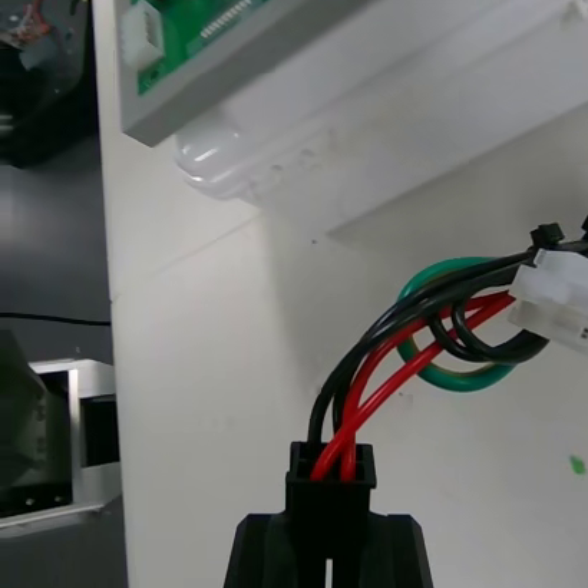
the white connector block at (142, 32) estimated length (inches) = 1.0
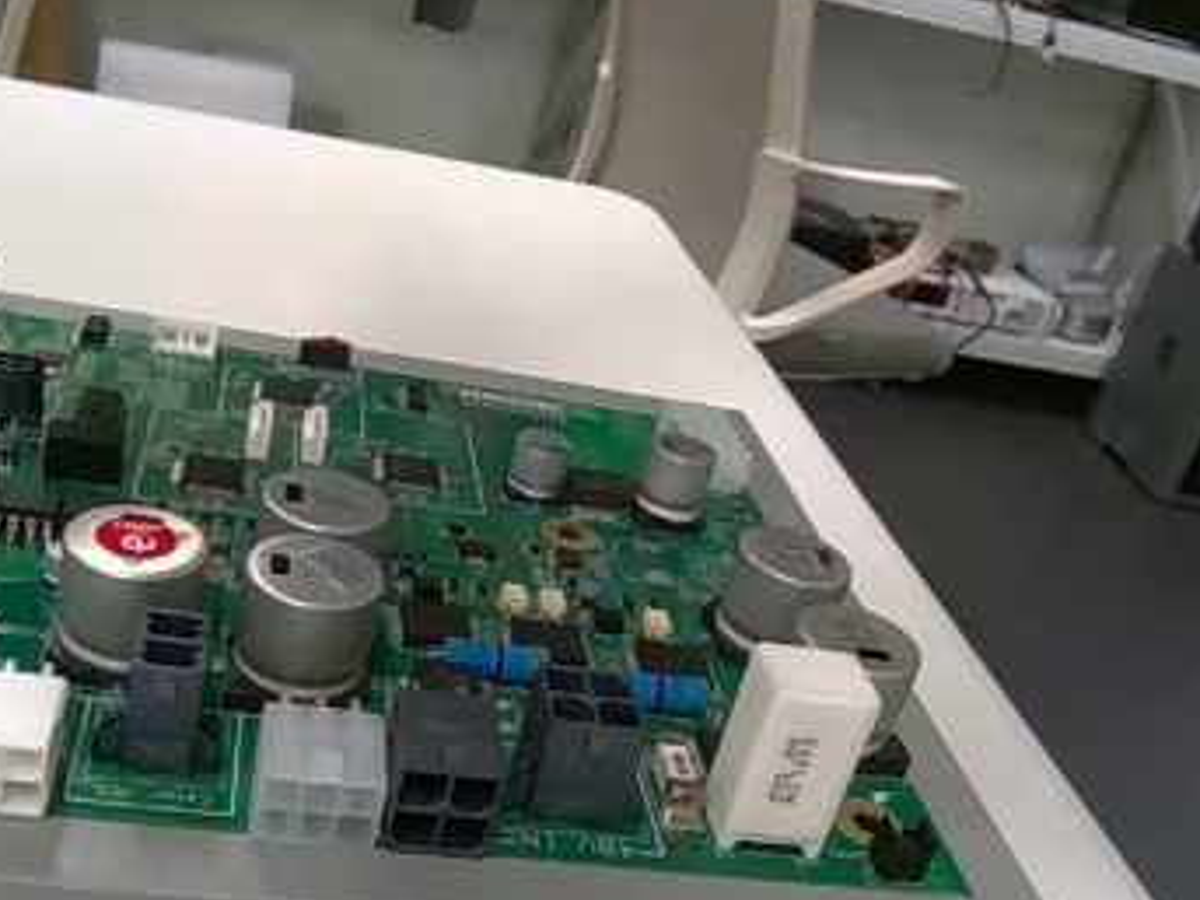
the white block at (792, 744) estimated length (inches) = 1.0
